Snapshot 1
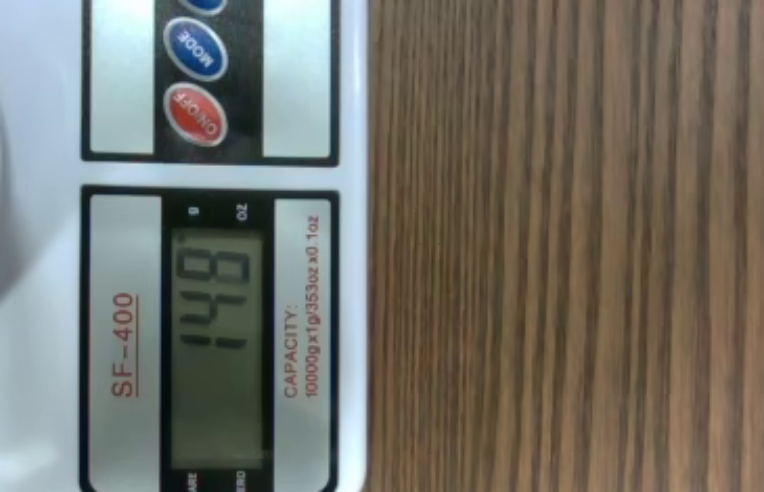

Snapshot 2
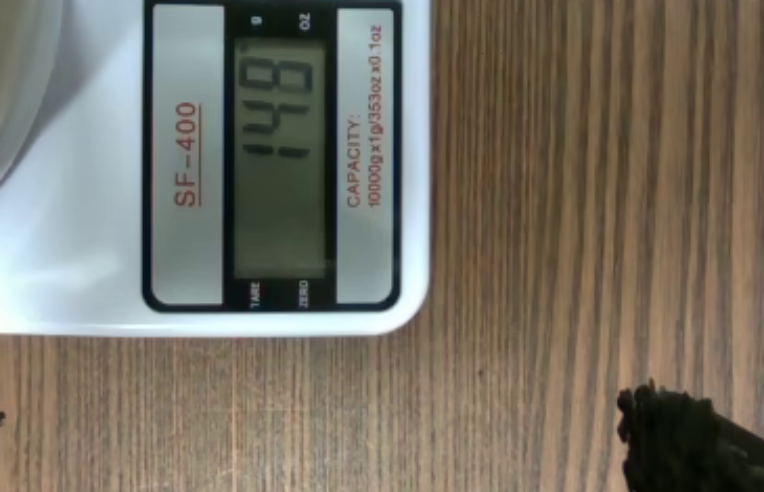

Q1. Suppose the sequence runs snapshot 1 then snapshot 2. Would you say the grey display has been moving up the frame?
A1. Yes.

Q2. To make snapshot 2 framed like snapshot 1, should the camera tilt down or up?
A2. Up.

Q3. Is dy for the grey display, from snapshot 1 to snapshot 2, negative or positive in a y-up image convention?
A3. Positive.

